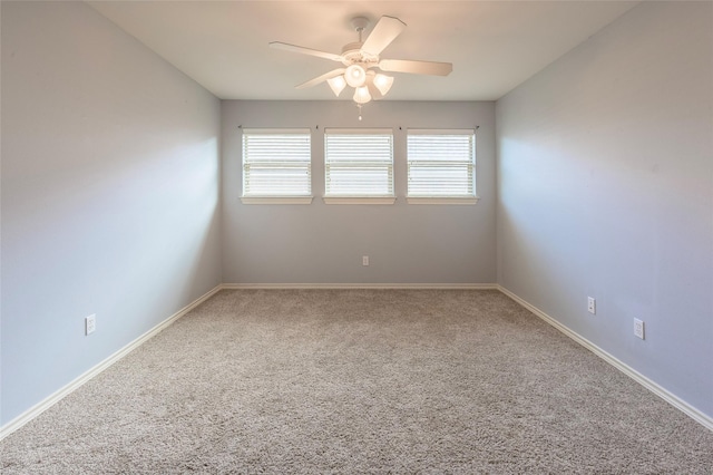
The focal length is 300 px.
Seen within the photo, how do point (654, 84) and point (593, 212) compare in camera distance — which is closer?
point (654, 84)

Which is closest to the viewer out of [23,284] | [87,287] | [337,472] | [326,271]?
[337,472]

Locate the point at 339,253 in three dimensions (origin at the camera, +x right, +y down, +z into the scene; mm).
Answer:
(-225, 211, 3908)

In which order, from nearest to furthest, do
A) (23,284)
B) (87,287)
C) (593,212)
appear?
1. (23,284)
2. (87,287)
3. (593,212)

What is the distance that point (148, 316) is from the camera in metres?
2.55

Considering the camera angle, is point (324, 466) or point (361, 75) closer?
point (324, 466)

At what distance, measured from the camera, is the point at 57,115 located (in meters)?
1.74

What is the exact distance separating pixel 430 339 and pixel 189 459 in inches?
70.2

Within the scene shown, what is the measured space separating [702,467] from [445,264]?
8.95 ft

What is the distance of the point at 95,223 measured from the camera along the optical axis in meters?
2.00

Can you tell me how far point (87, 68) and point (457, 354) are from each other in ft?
10.4

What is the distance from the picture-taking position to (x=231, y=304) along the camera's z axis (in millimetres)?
3324

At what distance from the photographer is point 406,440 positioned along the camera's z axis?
140cm

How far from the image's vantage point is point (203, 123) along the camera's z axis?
11.0ft

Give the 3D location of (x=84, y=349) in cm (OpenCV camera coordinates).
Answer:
(-175, 72, 192)

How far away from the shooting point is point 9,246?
4.92ft

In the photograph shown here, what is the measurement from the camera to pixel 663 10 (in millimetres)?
1729

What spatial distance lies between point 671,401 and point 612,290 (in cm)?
71

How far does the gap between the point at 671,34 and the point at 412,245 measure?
2.75m

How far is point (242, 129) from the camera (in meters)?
3.81

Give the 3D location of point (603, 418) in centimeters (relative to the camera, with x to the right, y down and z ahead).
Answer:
(127, 93, 155)

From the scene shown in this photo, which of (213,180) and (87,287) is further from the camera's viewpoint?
(213,180)

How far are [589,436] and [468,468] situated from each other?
26.3 inches
